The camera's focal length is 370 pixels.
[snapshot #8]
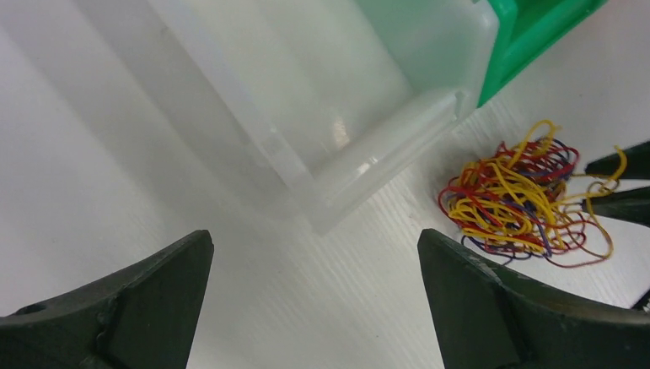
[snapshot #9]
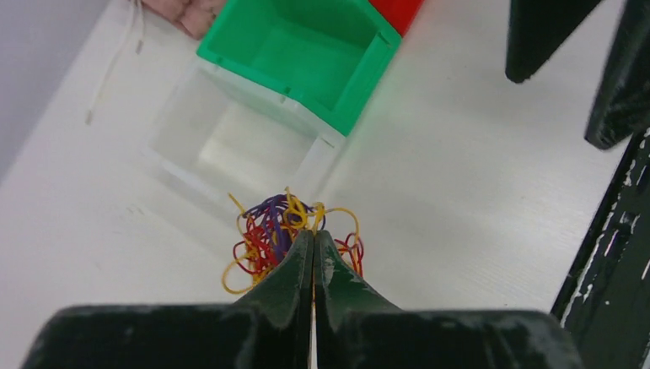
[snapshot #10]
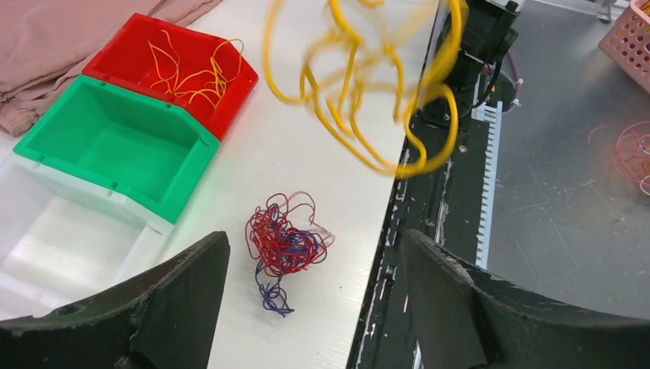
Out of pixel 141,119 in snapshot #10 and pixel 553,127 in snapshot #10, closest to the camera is pixel 141,119 in snapshot #10.
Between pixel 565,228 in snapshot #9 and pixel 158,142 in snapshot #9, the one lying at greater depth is pixel 158,142 in snapshot #9.
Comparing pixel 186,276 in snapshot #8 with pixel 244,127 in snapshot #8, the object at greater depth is pixel 244,127 in snapshot #8.
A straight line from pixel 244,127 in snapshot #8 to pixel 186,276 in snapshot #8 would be 4.5 in long.
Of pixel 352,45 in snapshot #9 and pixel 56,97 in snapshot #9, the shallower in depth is pixel 352,45 in snapshot #9.
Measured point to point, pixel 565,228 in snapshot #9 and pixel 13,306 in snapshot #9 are 26.2 in apart.
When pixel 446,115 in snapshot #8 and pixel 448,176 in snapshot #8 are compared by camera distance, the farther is pixel 448,176 in snapshot #8.
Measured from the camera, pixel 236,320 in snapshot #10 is 15.7 in away.
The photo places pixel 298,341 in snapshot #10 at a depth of 15.5 in.
